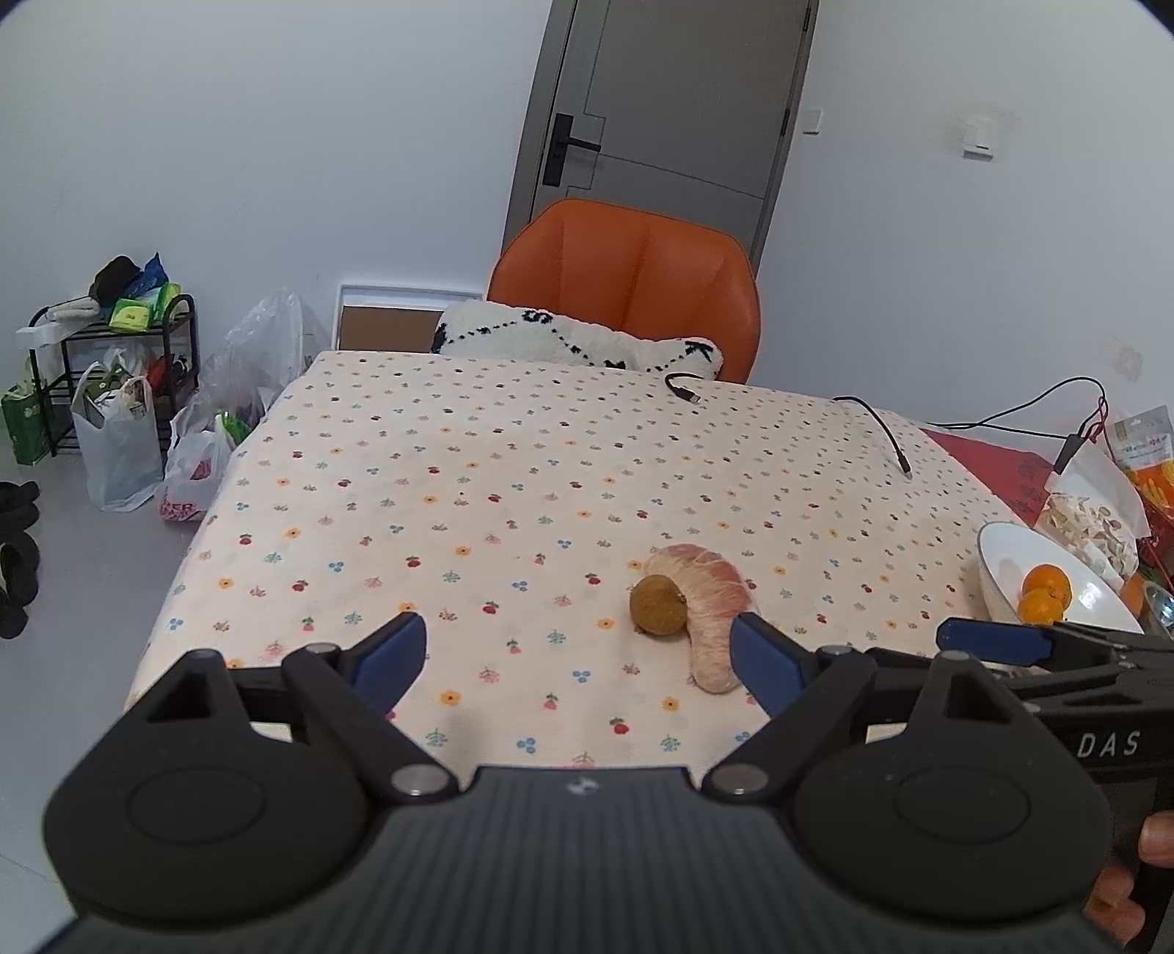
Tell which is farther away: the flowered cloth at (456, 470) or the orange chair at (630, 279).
the orange chair
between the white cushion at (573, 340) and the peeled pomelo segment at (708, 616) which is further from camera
the white cushion
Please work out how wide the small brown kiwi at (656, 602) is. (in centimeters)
approx. 2.6 cm
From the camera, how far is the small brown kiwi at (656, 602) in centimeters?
approx. 23.9 cm
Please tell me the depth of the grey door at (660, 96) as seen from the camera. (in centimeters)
approx. 138.0 cm
